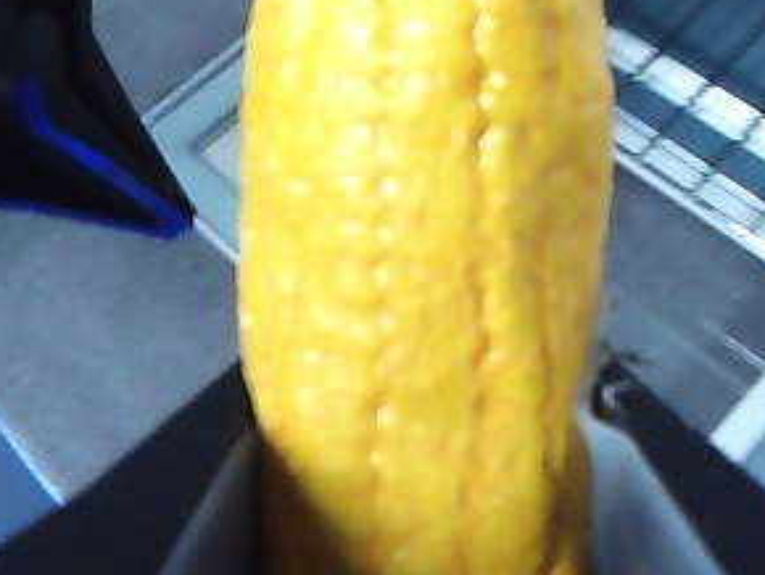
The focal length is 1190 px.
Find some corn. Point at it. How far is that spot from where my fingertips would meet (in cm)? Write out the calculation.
Where the fingertips would meet: at (428, 381), depth ≈ 13.4 cm
Corn: at (415, 212), depth ≈ 9.8 cm
Forward = object depth - fingertip depth = 9.8 - 13.4 = -3.6 cm
Right of the fingertips ≈ -0.1 cm
Down from the fingertips ≈ -2.1 cm
Straight-line distance = sqrt(forward^2 + right^2 + down^2) = sqrt((-3.6)^2 + (-0.1)^2 + (-2.1)^2) = 4.2 cm
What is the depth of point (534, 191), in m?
0.100
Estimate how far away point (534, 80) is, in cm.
10.0
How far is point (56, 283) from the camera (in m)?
0.509
